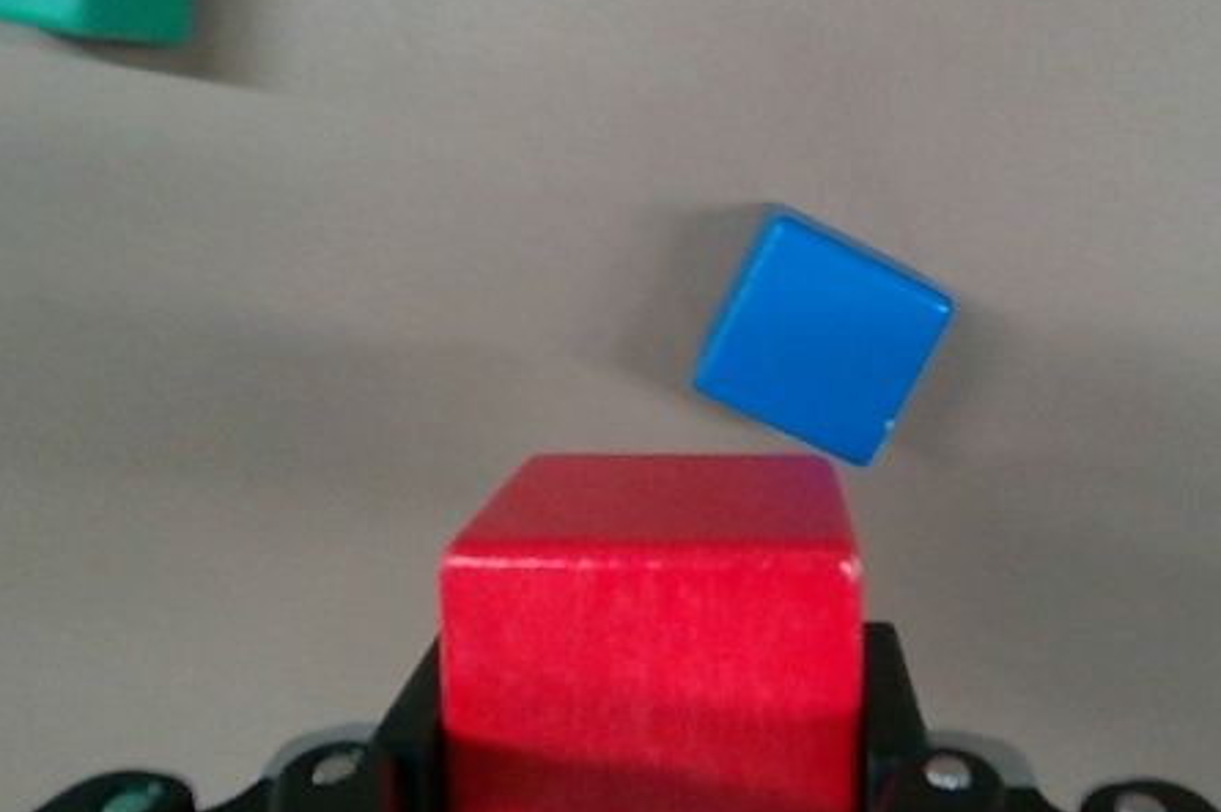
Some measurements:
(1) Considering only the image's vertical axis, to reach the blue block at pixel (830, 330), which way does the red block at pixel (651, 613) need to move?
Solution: up
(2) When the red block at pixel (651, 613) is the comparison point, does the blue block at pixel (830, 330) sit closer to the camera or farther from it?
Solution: farther
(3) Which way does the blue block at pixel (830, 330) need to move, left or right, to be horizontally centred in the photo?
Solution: left
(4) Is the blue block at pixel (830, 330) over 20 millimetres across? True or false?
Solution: true
